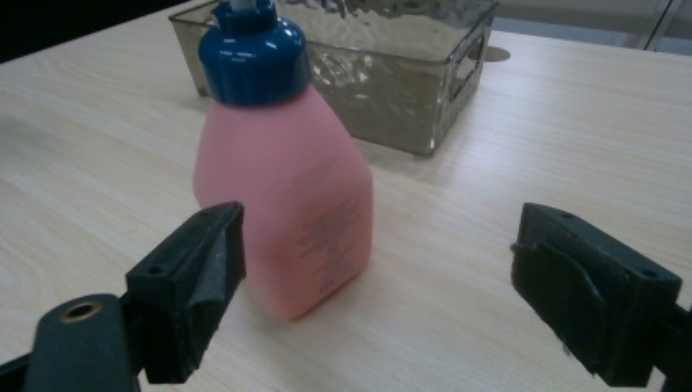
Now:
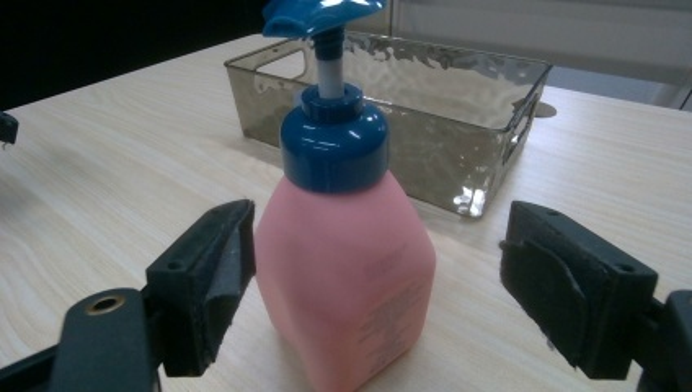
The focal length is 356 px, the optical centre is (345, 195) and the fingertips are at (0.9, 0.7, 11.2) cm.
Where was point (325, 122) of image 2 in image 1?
[240, 33]
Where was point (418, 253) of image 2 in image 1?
[349, 169]
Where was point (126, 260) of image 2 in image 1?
[81, 218]
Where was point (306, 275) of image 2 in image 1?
[239, 190]
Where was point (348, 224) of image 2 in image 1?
[273, 136]
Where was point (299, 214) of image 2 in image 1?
[227, 132]
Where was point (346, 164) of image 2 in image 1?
[265, 75]
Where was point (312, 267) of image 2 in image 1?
[243, 181]
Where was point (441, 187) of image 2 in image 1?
[391, 127]
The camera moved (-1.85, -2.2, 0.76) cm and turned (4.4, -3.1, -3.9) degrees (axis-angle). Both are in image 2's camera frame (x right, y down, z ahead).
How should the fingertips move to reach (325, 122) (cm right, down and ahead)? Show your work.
Same point in image 1: (240, 33)
Lens distortion: small
Without the rotation = (240, 33) rotated by (-4.4, 3.1, 3.9) degrees = (273, 61)
Parallax in y = 61 - 122 = -61 px
Pixels from centre = 61 - 195 = -134 px
Depth = (focal length × move down - pixels from centre × move ahead) / parallax = (356 × (-2.2) - (-134) × 0.76) / (-61) = (-783.2 - (-101.84)) / (-61) = -681.36 / (-61) = 11.2 cm
Right of the camera = (x - centre x) × depth / focal length = (325 - 345) × 11.2 / 356 = -0.6 cm
Down from the camera = (y - centre y) × depth / focal length = (122 - 195) × 11.2 / 356 = -2.3 cm
From the fingertips = (right, down, depth) - fingertips = (-0.6, -2.3, 11.2) - (0.9, 0.7, 11.2) = (-1.5, -3.0, 0.0) cm
Would the fingertips close on that exact spot? no
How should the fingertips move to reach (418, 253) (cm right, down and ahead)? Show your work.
Same point in image 1: (349, 169)
Lens distortion: small
Without the rotation = (349, 169) rotated by (-4.4, 3.1, 3.9) degrees = (369, 197)
Parallax in y = 197 - 253 = -56 px
Pixels from centre = 197 - 195 = 2 px
Depth = (focal length × move down - pixels from centre × move ahead) / parallax = (356 × (-2.2) - 2 × 0.76) / (-56) = (-783.2 - 1.52) / (-56) = -784.72 / (-56) = 14.0 cm
Right of the camera = (x - centre x) × depth / focal length = (418 - 345) × 14.0 / 356 = 2.9 cm
Down from the camera = (y - centre y) × depth / focal length = (253 - 195) × 14.0 / 356 = 2.3 cm
From the fingertips = (right, down, depth) - fingertips = (2.9, 2.3, 14.0) - (0.9, 0.7, 11.2) = (2.0, 1.6, 2.8) cm
Would the fingertips close on that exact spot? no
